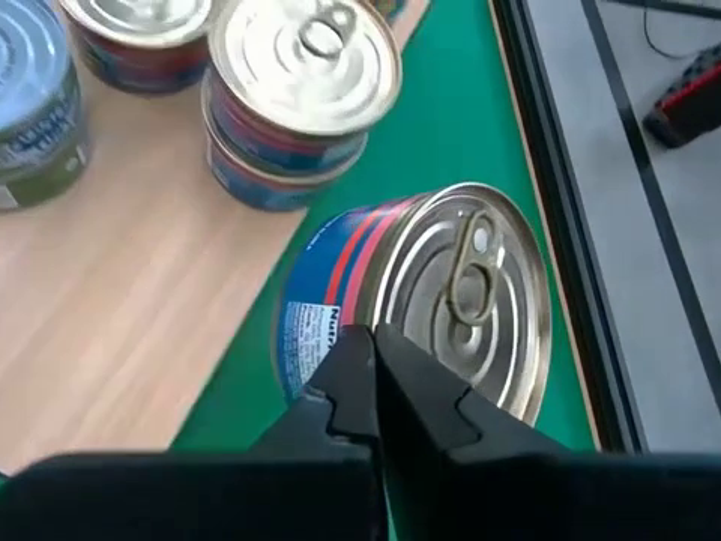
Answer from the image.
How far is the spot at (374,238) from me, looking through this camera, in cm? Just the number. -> 12.6
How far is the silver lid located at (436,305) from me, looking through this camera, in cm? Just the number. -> 13.3
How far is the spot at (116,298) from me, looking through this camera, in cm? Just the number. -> 23.2
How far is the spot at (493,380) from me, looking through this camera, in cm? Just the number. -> 14.9
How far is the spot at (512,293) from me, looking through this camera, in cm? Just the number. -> 15.3
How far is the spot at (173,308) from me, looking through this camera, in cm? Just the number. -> 24.0
